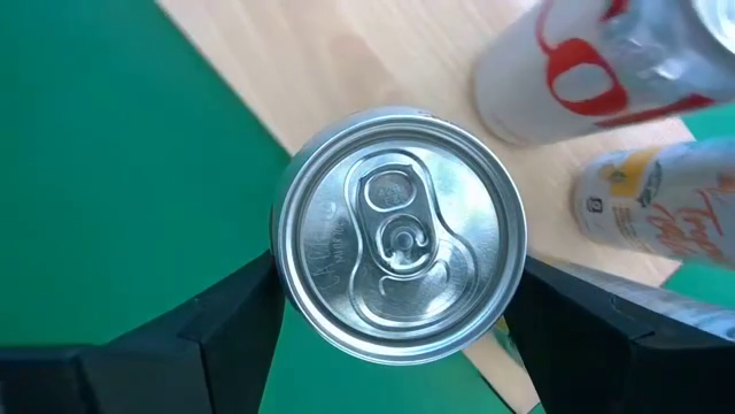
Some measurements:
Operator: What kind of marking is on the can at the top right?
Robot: red lettering
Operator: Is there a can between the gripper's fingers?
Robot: Yes, there's a can between the two black fingers.
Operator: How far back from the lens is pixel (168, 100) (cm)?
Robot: 24.2 cm
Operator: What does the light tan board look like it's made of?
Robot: wood
